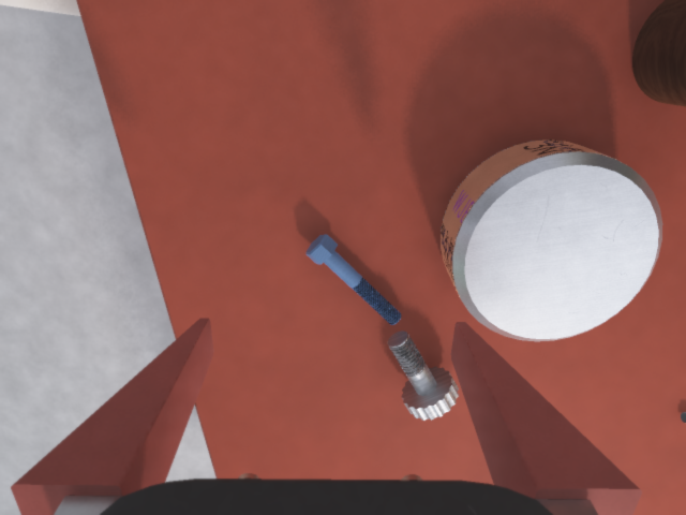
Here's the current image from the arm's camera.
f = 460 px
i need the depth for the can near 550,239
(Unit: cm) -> Estimated at 18.1 centimeters.
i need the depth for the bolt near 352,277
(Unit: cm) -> Estimated at 21.6 centimeters.
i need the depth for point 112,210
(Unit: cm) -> Estimated at 108.1 centimeters.
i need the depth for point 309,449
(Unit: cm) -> Estimated at 27.4 centimeters.
